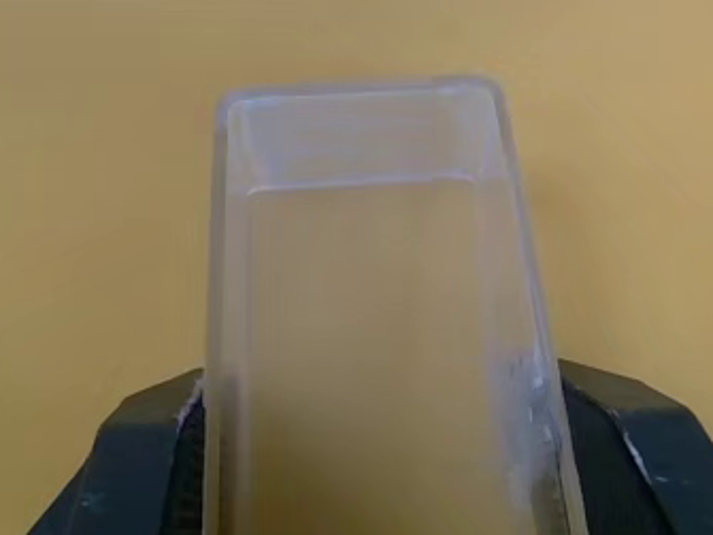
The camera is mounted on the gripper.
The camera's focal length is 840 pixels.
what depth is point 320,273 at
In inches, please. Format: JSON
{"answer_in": 4.3}
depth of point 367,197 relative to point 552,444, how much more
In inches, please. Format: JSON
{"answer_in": 1.1}
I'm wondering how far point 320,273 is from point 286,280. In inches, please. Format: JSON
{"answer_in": 0.2}
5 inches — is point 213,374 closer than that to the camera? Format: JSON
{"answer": true}
